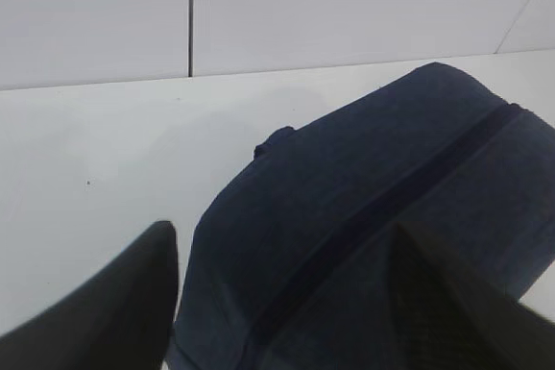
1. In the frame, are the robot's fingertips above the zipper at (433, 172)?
no
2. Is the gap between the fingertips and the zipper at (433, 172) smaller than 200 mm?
yes
